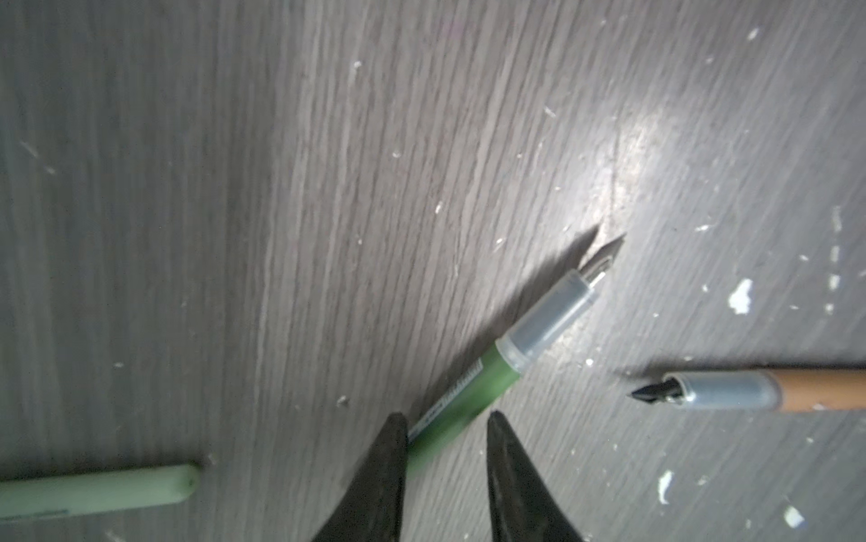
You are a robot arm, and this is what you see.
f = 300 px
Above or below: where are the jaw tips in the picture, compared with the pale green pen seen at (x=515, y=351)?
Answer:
The jaw tips appear below the pale green pen seen at (x=515, y=351) in the picture.
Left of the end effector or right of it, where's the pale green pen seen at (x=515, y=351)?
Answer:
Easy: right.
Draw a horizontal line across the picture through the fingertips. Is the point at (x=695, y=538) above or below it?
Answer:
In the picture, the point at (x=695, y=538) is below the fingertips.
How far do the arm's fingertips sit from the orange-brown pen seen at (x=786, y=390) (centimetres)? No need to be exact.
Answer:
Something like 11 cm.
